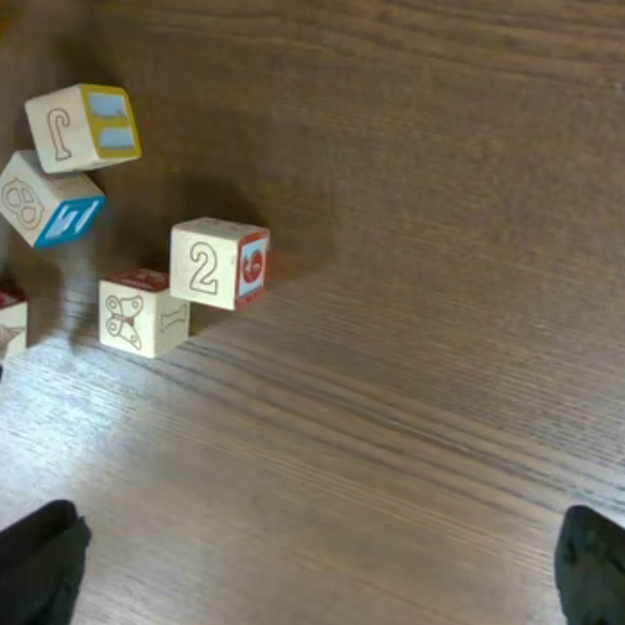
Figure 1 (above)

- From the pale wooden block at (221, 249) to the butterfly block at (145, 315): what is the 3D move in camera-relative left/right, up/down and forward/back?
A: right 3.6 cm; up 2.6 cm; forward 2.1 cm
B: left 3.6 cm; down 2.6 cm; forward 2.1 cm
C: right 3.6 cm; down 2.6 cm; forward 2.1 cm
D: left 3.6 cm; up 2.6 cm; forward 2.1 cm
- B
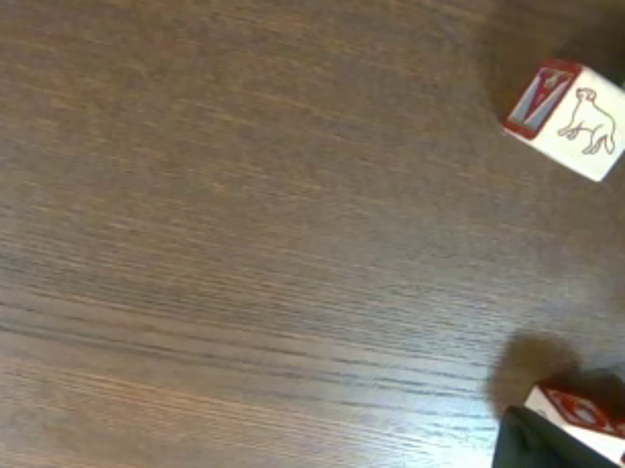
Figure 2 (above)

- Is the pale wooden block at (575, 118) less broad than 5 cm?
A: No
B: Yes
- B
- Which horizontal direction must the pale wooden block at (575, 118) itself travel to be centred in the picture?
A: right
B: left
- B
